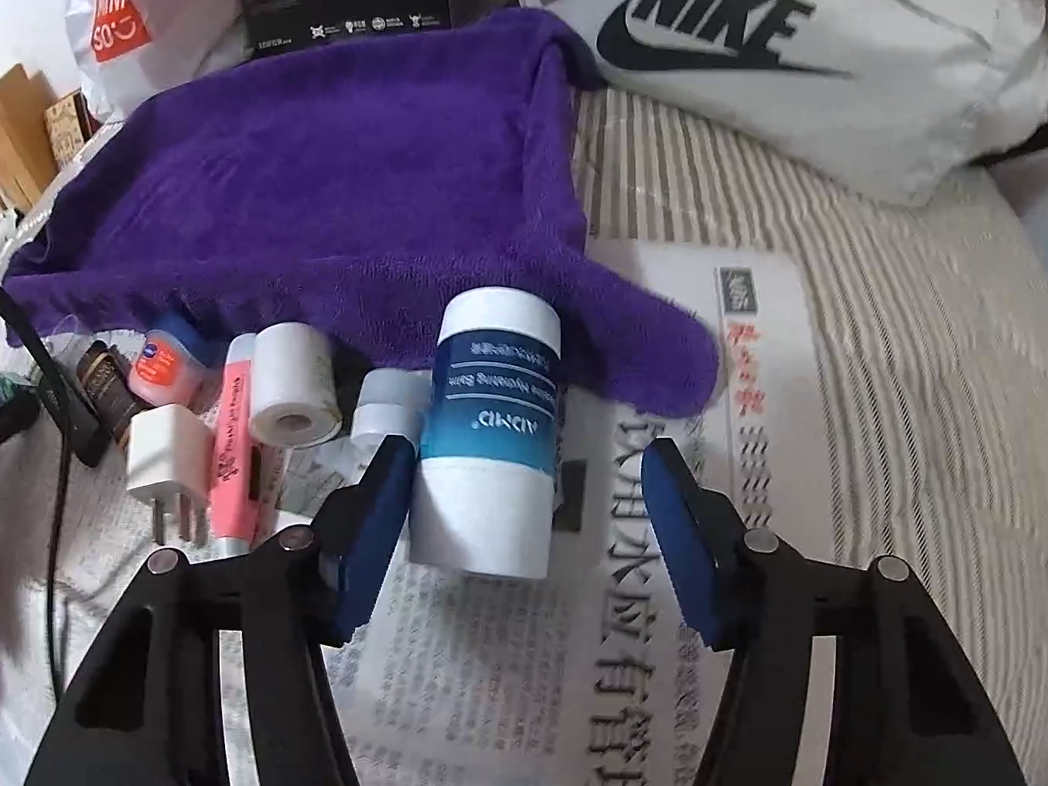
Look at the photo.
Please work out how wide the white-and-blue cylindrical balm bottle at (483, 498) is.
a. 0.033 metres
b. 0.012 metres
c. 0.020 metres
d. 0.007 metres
a
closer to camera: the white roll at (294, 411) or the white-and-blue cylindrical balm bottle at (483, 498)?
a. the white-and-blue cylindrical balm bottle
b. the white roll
a
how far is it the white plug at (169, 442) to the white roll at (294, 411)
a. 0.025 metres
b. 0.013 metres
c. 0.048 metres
c
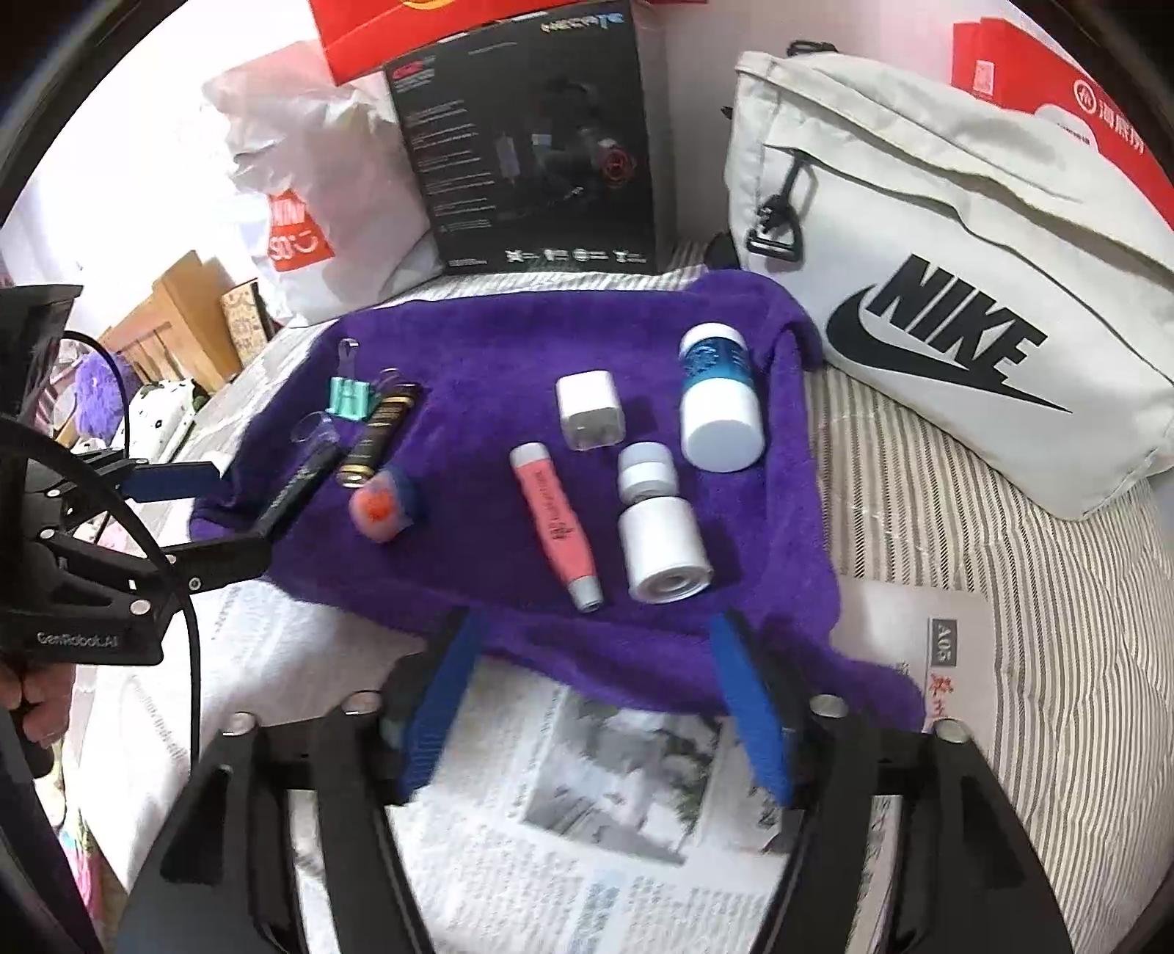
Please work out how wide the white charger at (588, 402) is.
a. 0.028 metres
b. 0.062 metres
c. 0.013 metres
a
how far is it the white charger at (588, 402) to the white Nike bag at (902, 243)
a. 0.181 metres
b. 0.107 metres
a
